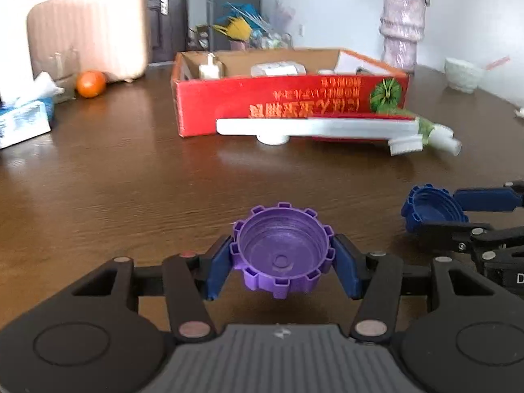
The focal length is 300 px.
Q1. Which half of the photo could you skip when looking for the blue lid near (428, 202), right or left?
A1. left

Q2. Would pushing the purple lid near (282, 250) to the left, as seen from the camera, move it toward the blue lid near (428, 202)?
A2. no

